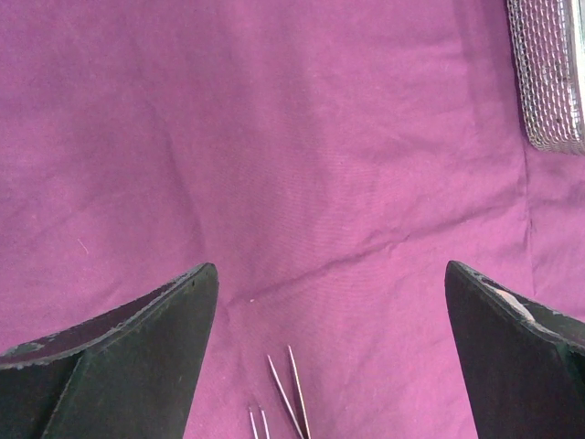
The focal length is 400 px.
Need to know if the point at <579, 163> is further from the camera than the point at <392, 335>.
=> Yes
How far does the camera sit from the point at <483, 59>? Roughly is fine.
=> 34 centimetres
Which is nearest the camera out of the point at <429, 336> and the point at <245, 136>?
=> The point at <245, 136>
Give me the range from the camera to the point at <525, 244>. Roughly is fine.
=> 39 centimetres
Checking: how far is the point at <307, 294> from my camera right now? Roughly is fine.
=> 31 centimetres
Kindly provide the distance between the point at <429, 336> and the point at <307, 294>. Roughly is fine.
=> 13 centimetres
